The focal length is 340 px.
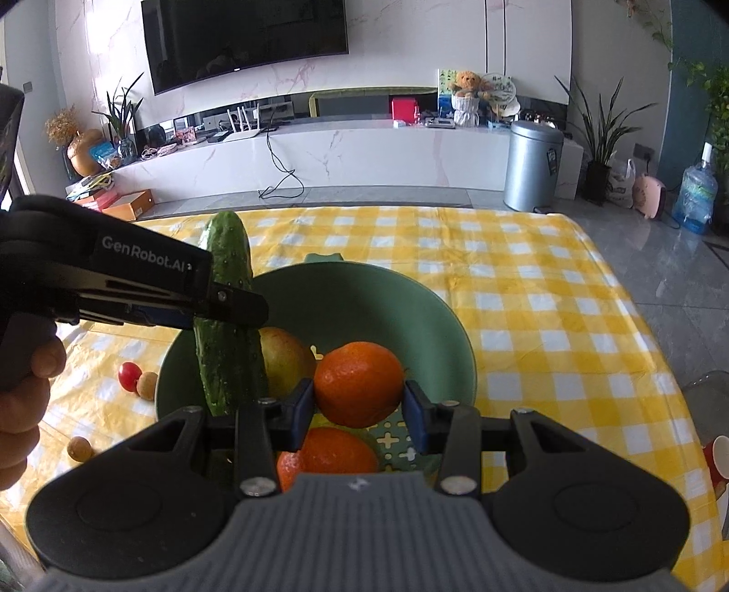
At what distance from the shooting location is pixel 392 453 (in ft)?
0.74

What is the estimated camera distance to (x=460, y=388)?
0.19 meters

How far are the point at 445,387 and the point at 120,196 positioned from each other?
246.1 cm

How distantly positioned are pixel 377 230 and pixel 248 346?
0.34 metres

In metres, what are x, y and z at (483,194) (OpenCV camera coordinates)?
(0.616, -0.554, 1.549)

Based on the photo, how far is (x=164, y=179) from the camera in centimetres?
173.6

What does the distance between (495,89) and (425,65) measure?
15.11 inches

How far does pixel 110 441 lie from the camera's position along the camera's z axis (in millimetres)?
230

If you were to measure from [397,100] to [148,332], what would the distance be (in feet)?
5.49

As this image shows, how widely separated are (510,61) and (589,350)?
5.816 ft

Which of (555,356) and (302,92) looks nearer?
(555,356)

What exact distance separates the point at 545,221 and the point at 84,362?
67.3 centimetres

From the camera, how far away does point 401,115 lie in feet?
5.05

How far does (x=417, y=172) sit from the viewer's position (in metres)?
1.59

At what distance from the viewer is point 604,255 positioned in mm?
1141

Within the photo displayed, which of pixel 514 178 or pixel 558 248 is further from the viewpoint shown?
pixel 514 178

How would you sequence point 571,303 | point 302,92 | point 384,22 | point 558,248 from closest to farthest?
1. point 571,303
2. point 558,248
3. point 384,22
4. point 302,92

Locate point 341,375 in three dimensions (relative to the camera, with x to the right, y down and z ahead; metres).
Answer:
(-0.007, 0.026, 0.129)

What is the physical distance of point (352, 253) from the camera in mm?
426

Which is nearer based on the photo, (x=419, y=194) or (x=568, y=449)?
(x=568, y=449)

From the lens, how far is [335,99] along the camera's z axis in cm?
162.3

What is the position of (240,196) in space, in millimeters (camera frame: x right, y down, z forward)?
(-646, -600, 1716)

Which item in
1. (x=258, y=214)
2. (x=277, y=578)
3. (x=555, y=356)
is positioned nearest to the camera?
(x=277, y=578)
